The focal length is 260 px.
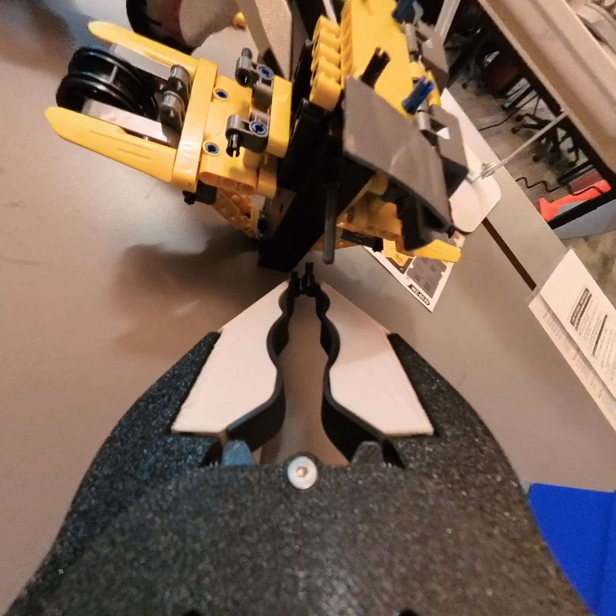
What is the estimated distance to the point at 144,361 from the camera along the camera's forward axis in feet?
0.438

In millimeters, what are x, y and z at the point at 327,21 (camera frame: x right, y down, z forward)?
(7, -100, 91)

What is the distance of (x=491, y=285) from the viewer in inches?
11.46

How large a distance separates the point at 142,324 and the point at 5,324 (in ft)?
0.172

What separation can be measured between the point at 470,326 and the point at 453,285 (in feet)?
0.142

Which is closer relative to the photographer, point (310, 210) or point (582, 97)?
point (310, 210)

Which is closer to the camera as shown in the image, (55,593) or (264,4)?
(55,593)

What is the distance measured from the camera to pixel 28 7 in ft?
0.559

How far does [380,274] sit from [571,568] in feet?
0.718

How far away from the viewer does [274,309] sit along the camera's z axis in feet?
0.354

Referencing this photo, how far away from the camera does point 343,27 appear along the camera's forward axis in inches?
3.54

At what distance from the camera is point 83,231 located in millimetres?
141

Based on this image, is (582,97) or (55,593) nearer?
(55,593)

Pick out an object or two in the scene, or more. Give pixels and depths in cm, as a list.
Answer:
- small black pin (306,278): 14.7 cm

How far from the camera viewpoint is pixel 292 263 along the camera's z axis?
0.168 meters

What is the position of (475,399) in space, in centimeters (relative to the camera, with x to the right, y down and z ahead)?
(14.3, 7.9, 22.1)

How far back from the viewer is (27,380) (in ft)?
0.371

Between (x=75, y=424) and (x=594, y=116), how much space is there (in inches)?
14.20
